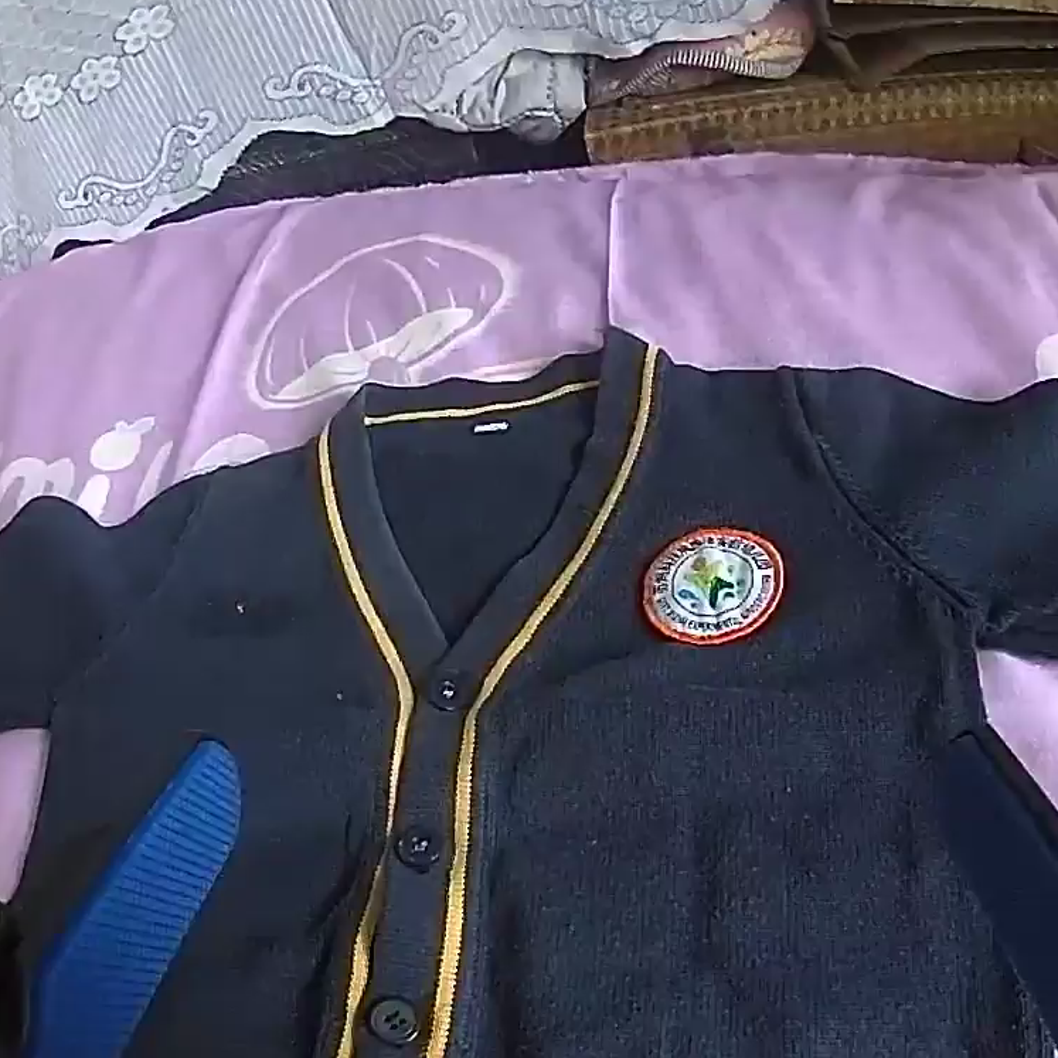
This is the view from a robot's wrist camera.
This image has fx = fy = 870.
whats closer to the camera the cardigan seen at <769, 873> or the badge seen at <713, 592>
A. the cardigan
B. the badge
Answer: A.
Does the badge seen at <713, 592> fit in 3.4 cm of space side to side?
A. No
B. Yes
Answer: A.
